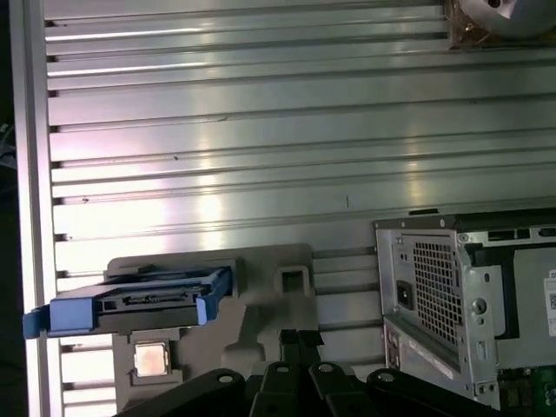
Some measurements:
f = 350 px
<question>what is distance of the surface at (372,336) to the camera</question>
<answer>I'd say 14.6 inches.</answer>
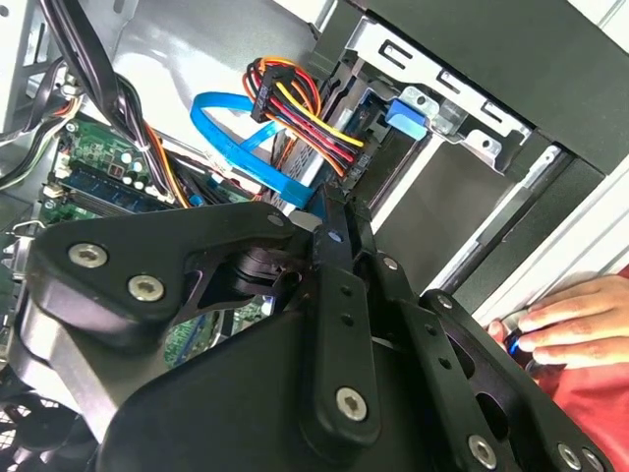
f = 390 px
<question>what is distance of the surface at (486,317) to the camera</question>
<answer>I'd say 17.5 inches.</answer>
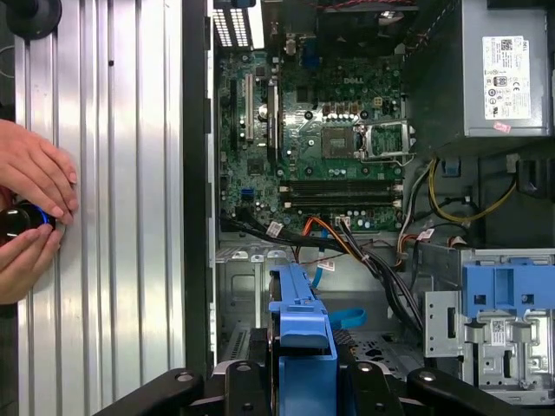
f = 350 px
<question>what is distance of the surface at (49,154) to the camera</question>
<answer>I'd say 18.3 inches.</answer>
